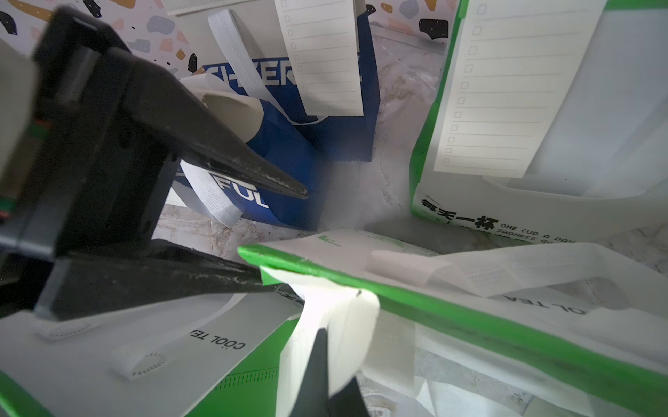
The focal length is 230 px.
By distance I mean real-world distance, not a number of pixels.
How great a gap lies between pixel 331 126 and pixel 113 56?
9.27 inches

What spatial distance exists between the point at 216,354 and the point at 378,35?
1.829 feet

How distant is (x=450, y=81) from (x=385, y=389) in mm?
330

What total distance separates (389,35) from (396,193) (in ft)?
1.05

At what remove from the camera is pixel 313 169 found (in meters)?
0.32

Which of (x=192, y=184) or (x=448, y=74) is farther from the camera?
(x=192, y=184)

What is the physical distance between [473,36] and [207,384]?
26.2 cm

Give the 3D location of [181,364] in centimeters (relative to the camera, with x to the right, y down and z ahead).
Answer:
(-9.8, 9.8, 15.5)

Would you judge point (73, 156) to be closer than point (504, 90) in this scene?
Yes

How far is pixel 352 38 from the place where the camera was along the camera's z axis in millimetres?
200

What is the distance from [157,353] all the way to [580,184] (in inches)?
13.58

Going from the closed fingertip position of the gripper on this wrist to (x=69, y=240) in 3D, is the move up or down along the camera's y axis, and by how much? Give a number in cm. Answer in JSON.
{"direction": "up", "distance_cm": 4.0}

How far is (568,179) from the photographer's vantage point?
7.58 inches

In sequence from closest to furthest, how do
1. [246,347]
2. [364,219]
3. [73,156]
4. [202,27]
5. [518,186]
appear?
[73,156]
[246,347]
[518,186]
[202,27]
[364,219]

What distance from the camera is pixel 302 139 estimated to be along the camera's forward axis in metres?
0.30

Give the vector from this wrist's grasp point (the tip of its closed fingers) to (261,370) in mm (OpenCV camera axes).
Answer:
(-66, 98, 131)

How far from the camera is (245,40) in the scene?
0.25 m

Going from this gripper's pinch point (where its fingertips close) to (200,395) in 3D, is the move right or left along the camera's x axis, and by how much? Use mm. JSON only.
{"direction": "left", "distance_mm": 76}

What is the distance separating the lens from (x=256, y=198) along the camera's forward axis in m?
0.23

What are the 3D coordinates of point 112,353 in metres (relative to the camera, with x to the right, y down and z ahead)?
(-0.140, 0.088, 0.150)

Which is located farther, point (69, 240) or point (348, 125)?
point (348, 125)

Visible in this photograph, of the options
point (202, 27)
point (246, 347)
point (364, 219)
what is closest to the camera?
point (246, 347)

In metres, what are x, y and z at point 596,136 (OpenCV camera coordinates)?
(0.191, -0.047, 0.166)

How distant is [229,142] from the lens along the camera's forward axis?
3.90 inches

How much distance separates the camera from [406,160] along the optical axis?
0.38 m

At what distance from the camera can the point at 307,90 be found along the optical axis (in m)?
0.25

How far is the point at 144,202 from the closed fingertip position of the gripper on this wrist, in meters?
0.11
